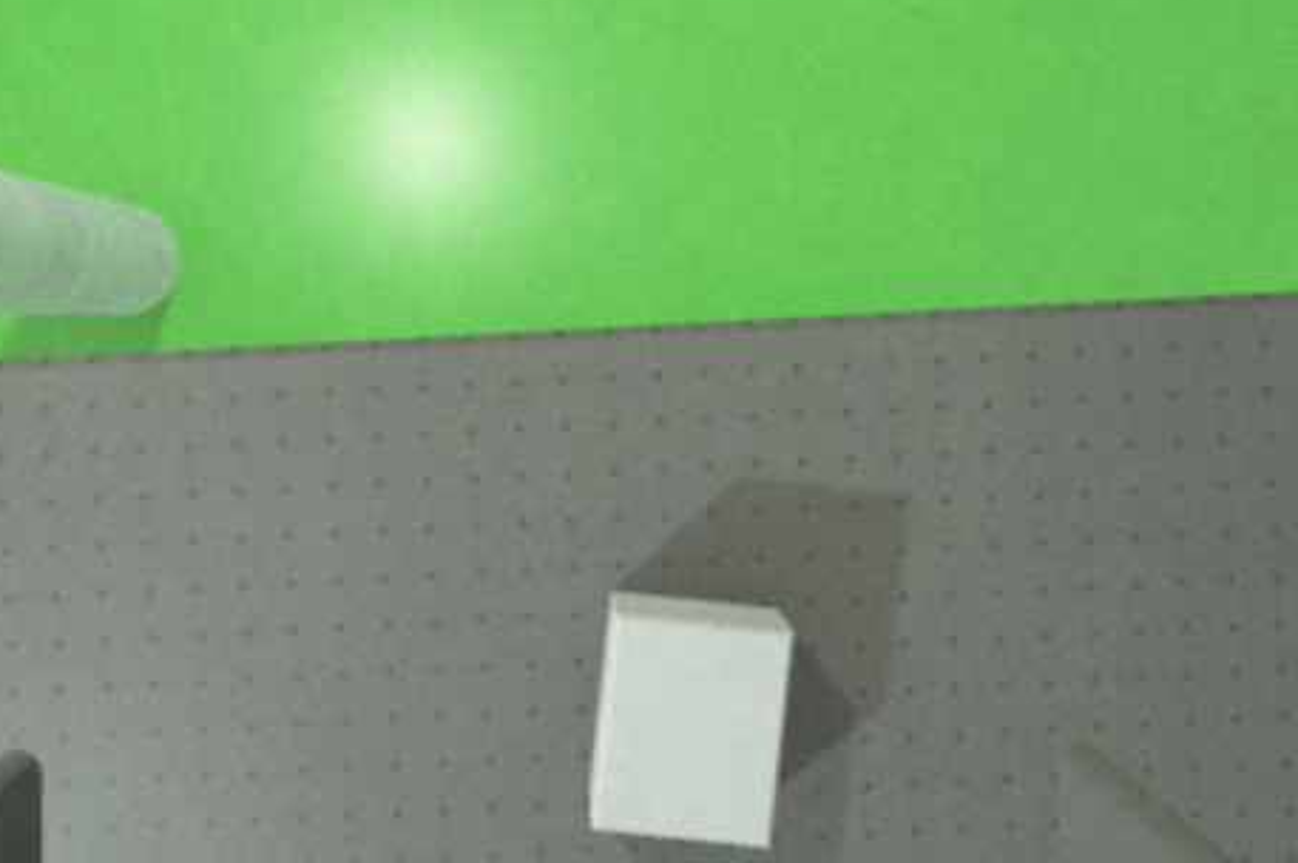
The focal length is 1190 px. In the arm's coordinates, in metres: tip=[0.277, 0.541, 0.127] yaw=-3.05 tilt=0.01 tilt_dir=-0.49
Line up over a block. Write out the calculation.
Block: pixel (691, 719)
Spot straight below the gripper: (557, 606)
Error right in the image: about 0.023 m
Error up in the image: about -0.015 m
Image right, in the arm's axes = (cos(yaw), sin(yaw)) = (cos(-3.05), sin(-3.05)) = (-0.996, -0.091)
Image up, in the arm's axes = (-sin(yaw), cos(yaw)) = (0.091, -0.996)
Move = error right * image right + error up * image up = 0.023 * (-0.996, -0.091) + (-0.015) * (0.091, -0.996) = (-0.024, 0.013) m
New position = tip + move = (0.277, 0.541) + (-0.024, 0.013) = (0.253, 0.554) m
Distance to move = sqrt((-0.024)^2 + 0.013^2) = 0.027 m
Already lined up (within 0.02 m)? 0.027 >= 0.02, so no
